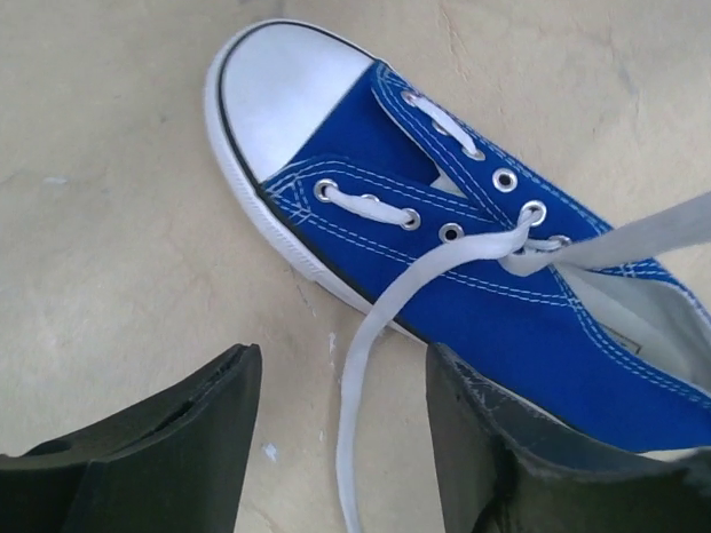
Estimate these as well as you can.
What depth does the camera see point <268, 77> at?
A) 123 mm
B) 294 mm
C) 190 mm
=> C
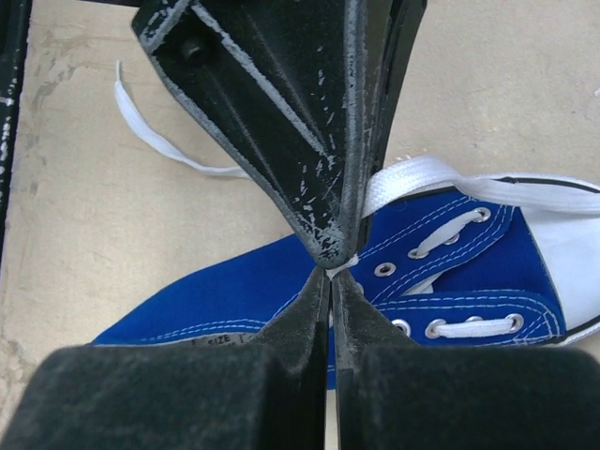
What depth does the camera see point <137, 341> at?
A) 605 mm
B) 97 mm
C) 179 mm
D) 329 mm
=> C
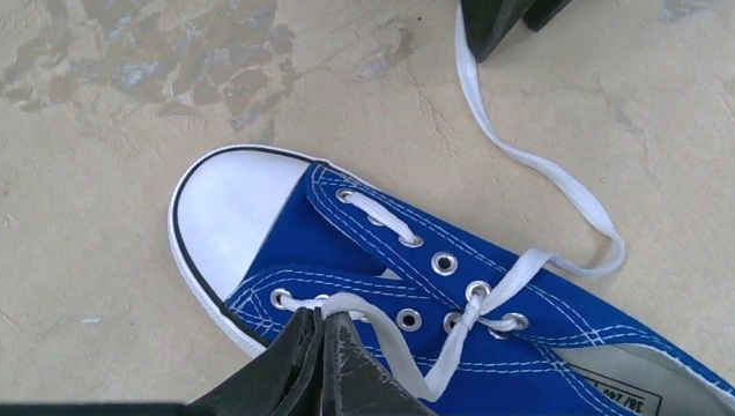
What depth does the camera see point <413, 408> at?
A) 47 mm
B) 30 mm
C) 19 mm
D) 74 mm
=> D
